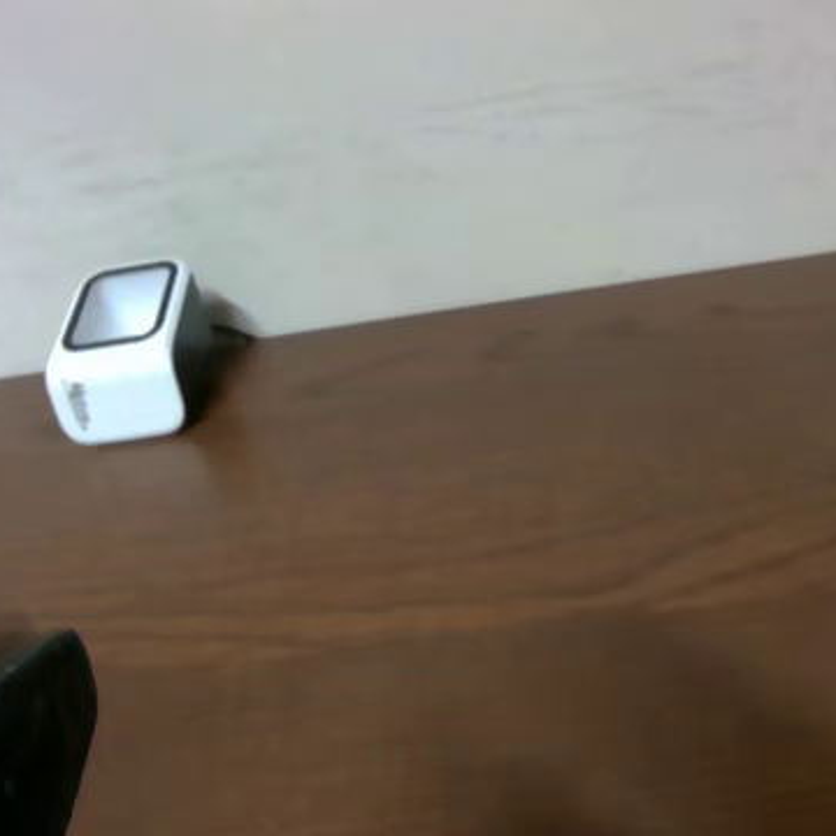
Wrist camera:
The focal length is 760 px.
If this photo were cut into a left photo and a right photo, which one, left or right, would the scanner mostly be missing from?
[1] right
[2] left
1

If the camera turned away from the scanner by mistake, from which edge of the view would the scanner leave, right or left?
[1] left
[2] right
1

